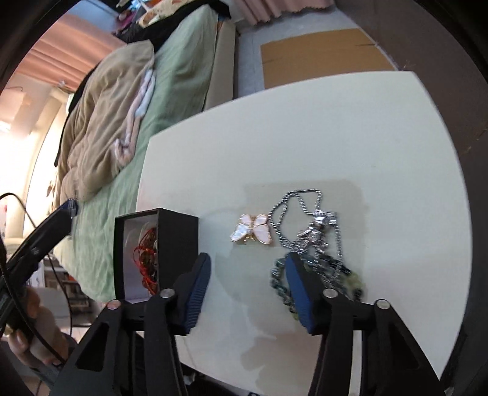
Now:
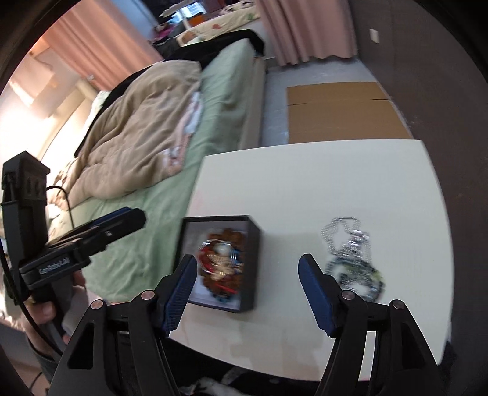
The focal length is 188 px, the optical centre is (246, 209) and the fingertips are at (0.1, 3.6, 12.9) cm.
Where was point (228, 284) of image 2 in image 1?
[152, 284]
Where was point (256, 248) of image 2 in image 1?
[192, 240]
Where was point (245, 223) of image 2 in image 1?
[157, 217]
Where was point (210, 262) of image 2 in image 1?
[143, 260]
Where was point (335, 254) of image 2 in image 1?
[286, 248]
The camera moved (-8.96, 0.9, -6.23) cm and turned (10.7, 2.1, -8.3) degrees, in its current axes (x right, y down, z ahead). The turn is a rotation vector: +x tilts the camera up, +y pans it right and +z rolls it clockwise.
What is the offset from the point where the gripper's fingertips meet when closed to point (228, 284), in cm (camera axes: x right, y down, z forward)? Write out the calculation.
Same point in image 1: (152, 284)
Lens distortion: too large to triangulate
Estimated depth ~ 22.5 cm
Right of the camera ~ -2.3 cm
Down from the camera ~ 9.5 cm
Offset = (right, down, depth) - fingertips = (-2.3, 9.5, 22.5) - (0.1, 3.6, 12.9) = (-2.4, 5.9, 9.6) cm
Would closing now pinch that exact spot? no
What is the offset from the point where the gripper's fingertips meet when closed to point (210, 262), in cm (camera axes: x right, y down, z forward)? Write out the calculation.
Same point in image 1: (143, 260)
Lens distortion: too large to triangulate
Estimated depth ~ 24.6 cm
Right of the camera ~ -4.9 cm
Down from the camera ~ 7.1 cm
Offset = (right, down, depth) - fingertips = (-4.9, 7.1, 24.6) - (0.1, 3.6, 12.9) = (-5.0, 3.5, 11.7) cm
Would closing now pinch that exact spot? no
